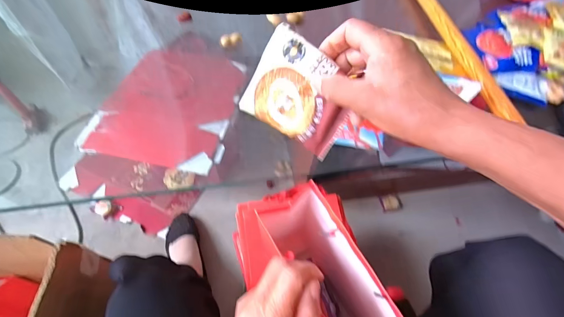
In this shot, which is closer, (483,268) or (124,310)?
(124,310)

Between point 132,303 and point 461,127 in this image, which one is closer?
point 461,127

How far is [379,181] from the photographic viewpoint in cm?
86.3

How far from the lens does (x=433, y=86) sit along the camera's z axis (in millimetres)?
213

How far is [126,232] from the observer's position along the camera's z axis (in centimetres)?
81.0

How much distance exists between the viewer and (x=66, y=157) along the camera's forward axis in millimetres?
907

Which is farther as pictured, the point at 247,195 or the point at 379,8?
the point at 379,8

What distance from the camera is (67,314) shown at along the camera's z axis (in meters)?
0.38

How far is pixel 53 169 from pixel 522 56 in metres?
1.13

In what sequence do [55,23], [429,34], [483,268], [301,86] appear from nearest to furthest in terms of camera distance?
[301,86] < [483,268] < [429,34] < [55,23]

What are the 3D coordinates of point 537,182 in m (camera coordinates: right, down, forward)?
(0.165, 0.015, 0.197)

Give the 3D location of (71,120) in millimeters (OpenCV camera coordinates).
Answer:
(-688, -124, 992)

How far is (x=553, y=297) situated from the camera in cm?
32.7

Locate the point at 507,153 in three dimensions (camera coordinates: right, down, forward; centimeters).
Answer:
(14.6, -0.3, 19.6)

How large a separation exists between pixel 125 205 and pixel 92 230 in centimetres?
10.1

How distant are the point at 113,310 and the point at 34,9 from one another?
3.094ft

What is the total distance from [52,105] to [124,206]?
0.49 m

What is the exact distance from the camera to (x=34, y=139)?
0.92 m

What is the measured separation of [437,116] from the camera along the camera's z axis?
0.687ft

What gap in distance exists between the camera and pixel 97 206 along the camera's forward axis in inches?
32.79

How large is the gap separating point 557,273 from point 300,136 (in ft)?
1.08

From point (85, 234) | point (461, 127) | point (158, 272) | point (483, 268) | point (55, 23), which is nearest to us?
point (461, 127)

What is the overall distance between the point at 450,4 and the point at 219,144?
931 millimetres
